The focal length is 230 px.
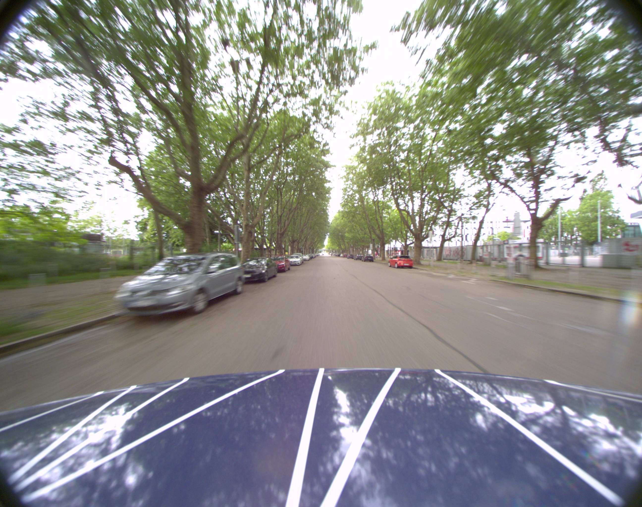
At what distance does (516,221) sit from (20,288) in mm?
23372

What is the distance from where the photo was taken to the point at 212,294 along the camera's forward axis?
687 cm

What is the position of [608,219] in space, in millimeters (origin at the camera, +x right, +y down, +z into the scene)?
(77137, -9801, 60721)

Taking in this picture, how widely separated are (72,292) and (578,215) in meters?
98.1

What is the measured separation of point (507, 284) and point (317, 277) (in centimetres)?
1074

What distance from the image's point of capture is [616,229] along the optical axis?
57.9 m

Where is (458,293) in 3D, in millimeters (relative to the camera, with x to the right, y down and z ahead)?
(5645, 1567, 9338)

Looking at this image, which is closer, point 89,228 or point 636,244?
point 636,244

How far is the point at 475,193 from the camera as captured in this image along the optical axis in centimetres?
3376

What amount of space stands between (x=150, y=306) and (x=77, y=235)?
2383cm

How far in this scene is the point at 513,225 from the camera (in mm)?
12346

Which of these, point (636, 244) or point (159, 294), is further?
point (636, 244)

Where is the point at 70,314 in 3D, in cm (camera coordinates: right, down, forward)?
(-691, 161, 618)

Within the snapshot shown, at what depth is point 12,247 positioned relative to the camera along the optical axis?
1078 centimetres

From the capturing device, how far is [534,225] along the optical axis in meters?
19.6

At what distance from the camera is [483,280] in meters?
13.9

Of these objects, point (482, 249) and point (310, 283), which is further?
point (482, 249)

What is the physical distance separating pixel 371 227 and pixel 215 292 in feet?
142

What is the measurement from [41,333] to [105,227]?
52.9 meters

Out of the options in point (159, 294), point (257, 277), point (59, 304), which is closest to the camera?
point (159, 294)

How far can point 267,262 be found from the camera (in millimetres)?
14370

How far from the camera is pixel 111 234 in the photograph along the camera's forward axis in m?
44.3

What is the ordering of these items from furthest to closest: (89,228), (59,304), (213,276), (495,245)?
(89,228), (495,245), (59,304), (213,276)
